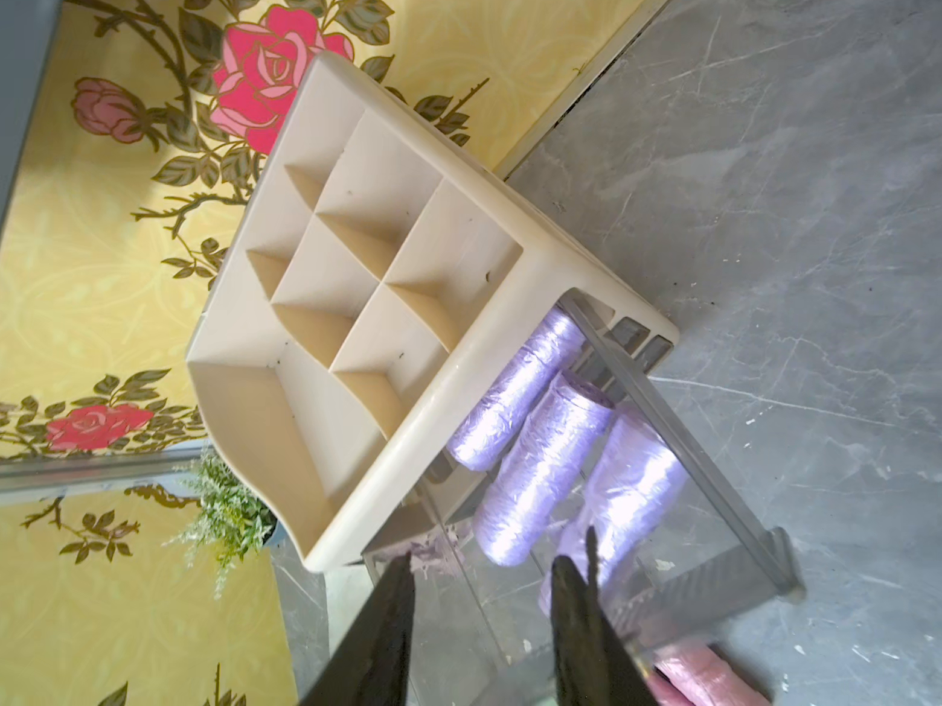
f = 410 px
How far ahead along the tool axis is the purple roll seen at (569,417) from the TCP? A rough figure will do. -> 103 mm
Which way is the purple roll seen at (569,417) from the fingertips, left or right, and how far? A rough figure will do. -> right 47 mm
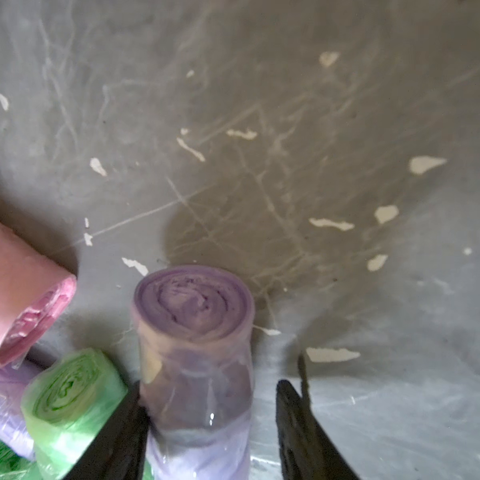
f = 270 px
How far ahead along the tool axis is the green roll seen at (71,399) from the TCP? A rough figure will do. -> 7 mm
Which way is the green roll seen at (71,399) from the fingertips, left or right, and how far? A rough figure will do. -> left 55 mm
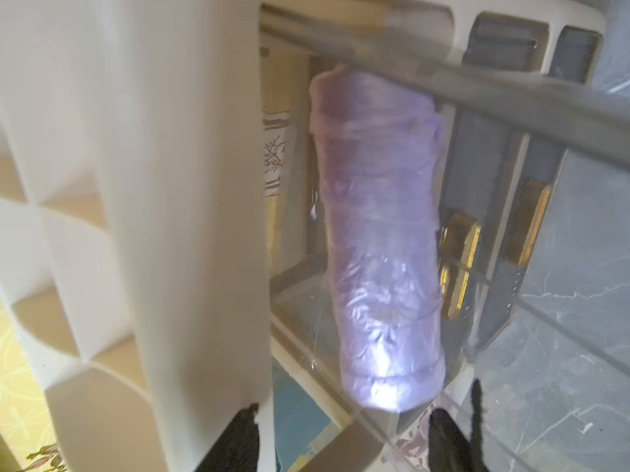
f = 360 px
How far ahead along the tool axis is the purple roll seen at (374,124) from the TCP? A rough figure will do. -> 32 mm
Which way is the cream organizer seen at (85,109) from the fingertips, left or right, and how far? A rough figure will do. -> left 42 mm
